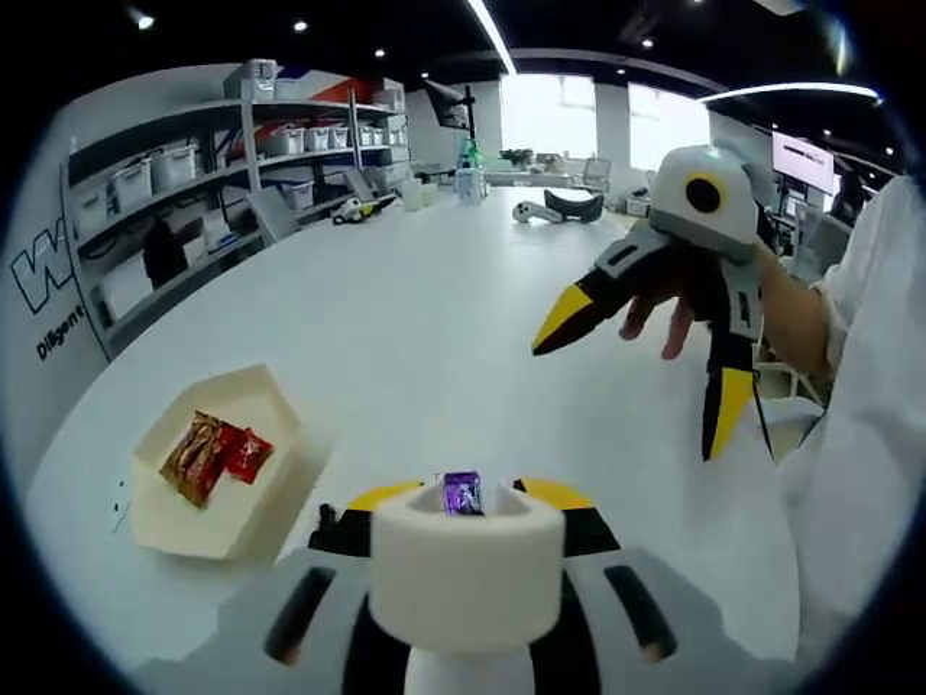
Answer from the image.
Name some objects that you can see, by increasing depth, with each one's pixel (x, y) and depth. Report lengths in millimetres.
red snack packet: [243, 461]; 173 mm
white VR controller: [523, 212]; 730 mm
computer monitor: [453, 109]; 1506 mm
white storage bin: [282, 142]; 1786 mm
white storage bin: [316, 138]; 2035 mm
white storage bin: [300, 197]; 2229 mm
white storage bin: [339, 136]; 2348 mm
white storage bin: [392, 99]; 3103 mm

